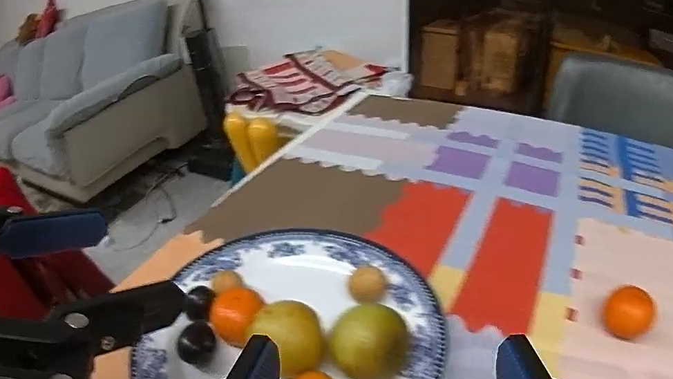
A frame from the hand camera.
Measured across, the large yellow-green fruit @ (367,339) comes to 46 mm.
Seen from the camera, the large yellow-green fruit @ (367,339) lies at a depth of 228 mm.
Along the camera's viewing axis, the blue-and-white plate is 336 mm out.
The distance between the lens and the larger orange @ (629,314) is 258 mm.
